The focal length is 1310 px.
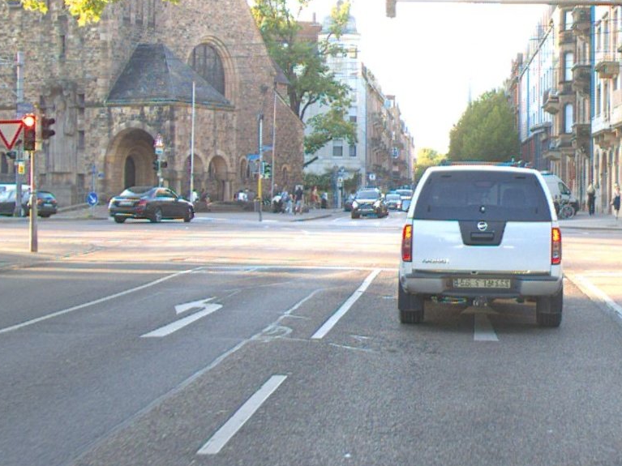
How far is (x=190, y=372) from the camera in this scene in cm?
1106

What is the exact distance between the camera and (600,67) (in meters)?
71.6

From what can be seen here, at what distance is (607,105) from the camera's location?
73915mm

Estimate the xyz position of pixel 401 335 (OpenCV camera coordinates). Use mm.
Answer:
(952, 1037, 13859)

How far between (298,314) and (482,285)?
2.99m

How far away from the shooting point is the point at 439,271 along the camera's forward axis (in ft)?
46.3

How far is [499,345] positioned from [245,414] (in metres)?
4.81

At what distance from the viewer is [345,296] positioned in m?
18.4

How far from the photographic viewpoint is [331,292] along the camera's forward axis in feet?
62.5

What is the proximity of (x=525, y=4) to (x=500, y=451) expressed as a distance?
911 inches

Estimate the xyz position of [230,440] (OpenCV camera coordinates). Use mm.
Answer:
(-473, 1187, 8086)

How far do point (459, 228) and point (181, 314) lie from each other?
4.09 m

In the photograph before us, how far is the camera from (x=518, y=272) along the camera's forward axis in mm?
13993

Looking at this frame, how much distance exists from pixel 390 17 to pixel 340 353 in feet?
64.7

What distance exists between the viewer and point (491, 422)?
845cm

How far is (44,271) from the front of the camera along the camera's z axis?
1044 inches

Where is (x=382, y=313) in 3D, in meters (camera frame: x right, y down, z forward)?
(0.88, 0.95, 16.20)
